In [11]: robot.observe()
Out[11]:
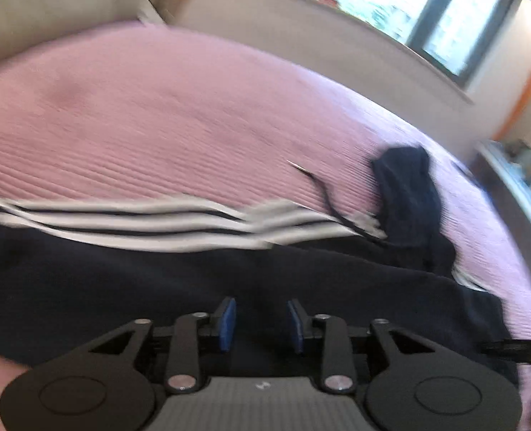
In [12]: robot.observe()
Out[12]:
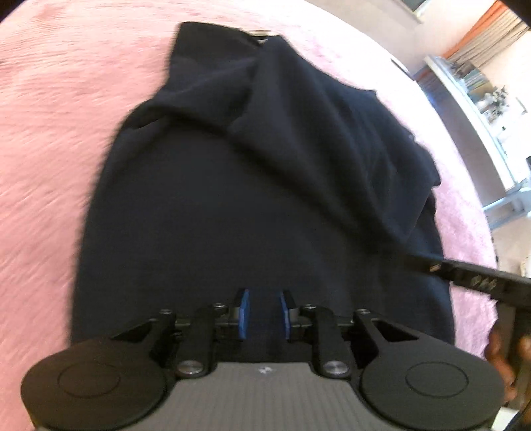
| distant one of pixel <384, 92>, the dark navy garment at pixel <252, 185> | Pixel <384, 92> |
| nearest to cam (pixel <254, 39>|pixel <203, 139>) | Pixel <203, 139> |
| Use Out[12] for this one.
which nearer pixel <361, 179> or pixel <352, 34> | Pixel <361, 179> |
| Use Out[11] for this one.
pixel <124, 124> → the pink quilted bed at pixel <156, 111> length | 2.3 in |
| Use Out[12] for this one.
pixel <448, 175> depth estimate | 18.9 in |
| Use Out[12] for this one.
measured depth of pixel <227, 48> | 9.6 in |
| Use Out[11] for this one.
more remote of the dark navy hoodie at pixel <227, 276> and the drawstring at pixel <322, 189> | The drawstring |
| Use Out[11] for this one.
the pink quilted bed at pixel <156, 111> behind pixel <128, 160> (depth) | 3.3 in |
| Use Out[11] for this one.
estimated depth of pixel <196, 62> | 21.0 in |
